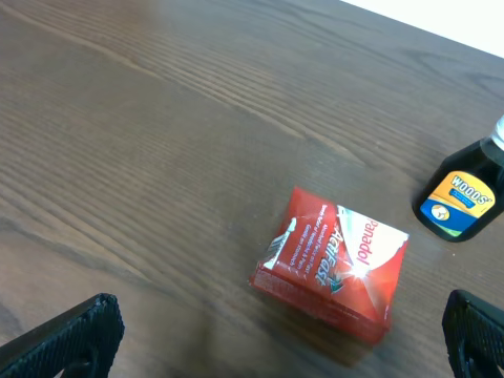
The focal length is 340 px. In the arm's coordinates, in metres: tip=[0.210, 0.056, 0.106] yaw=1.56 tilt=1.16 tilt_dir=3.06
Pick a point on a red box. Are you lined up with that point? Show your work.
Red box: pixel (329, 271)
Spot straight below the gripper: below the picture
Error right in the picture: about 0.047 m
Error up in the picture: about 0.058 m
Picture right, in the arm's axes = (cos(yaw), sin(yaw)) = (cos(1.56), sin(1.56)) = (0.011, 1.000)
Picture up, in the arm's axes = (-sin(yaw), cos(yaw)) = (-1.000, 0.011)
Move = error right * picture right + error up * picture up = 0.047 * (0.011, 1.000) + 0.058 * (-1.000, 0.011) = (-0.057, 0.048) m
Goal = tip + move = (0.210, 0.056) + (-0.057, 0.048) = (0.153, 0.104) m
Length of the move = sqrt((-0.057)^2 + 0.048^2) = 0.075 m
Lined up (within 0.02 m)? 0.075 >= 0.02, so no
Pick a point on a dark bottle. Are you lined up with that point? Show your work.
Dark bottle: pixel (468, 192)
Spot straight below the gripper: below the picture
Error right in the picture: about 0.147 m
Error up in the picture: about 0.115 m
Picture right, in the arm's axes = (cos(yaw), sin(yaw)) = (cos(1.56), sin(1.56)) = (0.011, 1.000)
Picture up, in the arm's axes = (-sin(yaw), cos(yaw)) = (-1.000, 0.011)
Move = error right * picture right + error up * picture up = 0.147 * (0.011, 1.000) + 0.115 * (-1.000, 0.011) = (-0.113, 0.148) m
Goal = tip + move = (0.210, 0.056) + (-0.113, 0.148) = (0.097, 0.204) m
Length of the move = sqrt((-0.113)^2 + 0.148^2) = 0.186 m
Lined up (within 0.02 m)? 0.186 >= 0.02, so no
